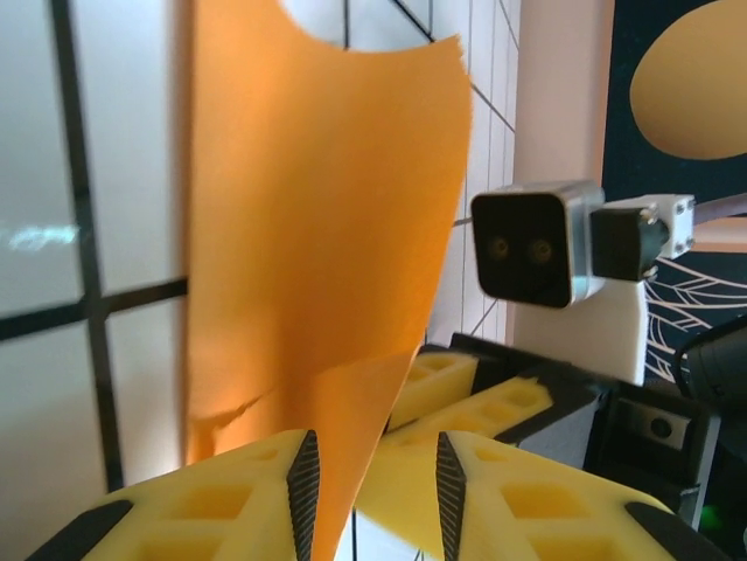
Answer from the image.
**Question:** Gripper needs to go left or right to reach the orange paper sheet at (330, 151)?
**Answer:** left

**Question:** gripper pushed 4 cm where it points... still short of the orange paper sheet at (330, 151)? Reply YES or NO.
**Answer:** YES

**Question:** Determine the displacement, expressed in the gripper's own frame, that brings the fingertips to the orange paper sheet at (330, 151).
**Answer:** left 1.4 cm, up 4.7 cm, forward 6.9 cm

